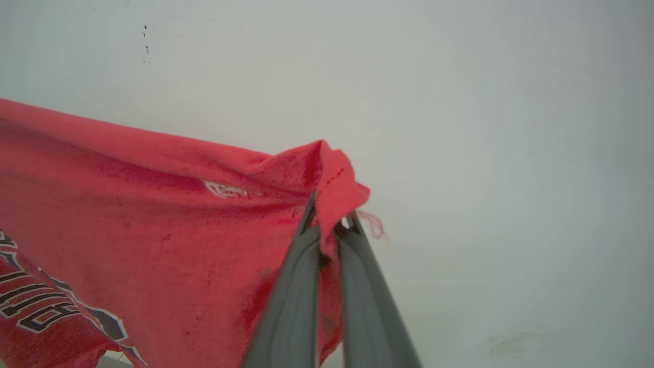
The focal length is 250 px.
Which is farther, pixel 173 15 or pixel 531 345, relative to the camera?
pixel 531 345

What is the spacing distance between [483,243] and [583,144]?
196 millimetres

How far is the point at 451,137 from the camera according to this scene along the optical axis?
35.4 centimetres

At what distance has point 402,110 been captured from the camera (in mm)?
357

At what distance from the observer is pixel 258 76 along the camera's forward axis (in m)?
0.369

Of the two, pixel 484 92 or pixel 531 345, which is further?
pixel 531 345

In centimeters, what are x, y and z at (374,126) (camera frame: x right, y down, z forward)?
(7.1, -8.0, 36.5)

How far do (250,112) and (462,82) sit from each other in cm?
30.7

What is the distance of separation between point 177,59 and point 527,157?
53.3cm

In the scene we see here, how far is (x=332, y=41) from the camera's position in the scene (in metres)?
0.351

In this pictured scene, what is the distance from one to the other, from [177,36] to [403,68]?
33.7cm

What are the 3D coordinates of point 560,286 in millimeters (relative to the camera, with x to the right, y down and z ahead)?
(380, 170, 386)

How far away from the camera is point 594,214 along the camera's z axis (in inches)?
13.88

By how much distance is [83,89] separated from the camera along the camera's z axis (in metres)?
0.390

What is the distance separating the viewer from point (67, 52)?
1.243 feet

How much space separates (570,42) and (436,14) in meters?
0.182

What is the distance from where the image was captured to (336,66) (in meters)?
0.357

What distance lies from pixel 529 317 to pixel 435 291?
17.1 cm

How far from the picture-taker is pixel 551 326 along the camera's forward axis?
16.25 inches

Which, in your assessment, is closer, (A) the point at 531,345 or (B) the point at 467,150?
(B) the point at 467,150

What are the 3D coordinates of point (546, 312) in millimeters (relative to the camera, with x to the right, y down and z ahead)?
(374, 222, 404)
